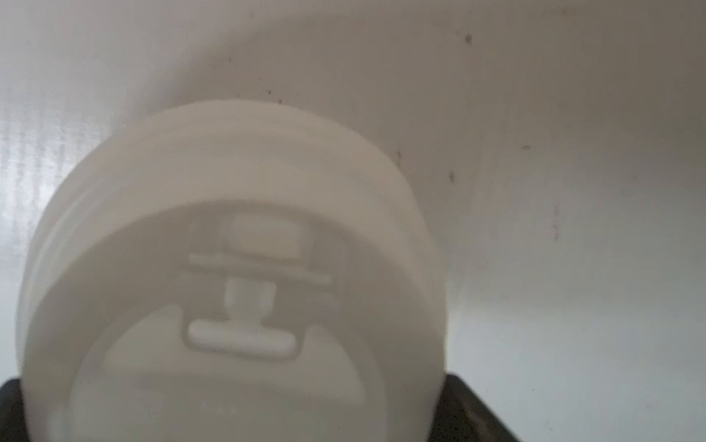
Relative to the camera, the spot at [542, 26] sits at a depth of 0.14 m.
Measured point to point, the spot at [372, 11] and the spot at [639, 394] are 0.14 m apart.
Of the spot at [599, 394] and the spot at [26, 403], the one farther from the camera is the spot at [599, 394].
The difference in camera distance, the spot at [639, 394] minus the spot at [565, 212], is 0.03 m.
From the spot at [35, 180] to the spot at [565, 212] it is 0.14 m.
Seen from the camera, the spot at [35, 180] lies at a depth of 0.11 m.
The camera sees the spot at [372, 11] at a depth of 0.12 m.
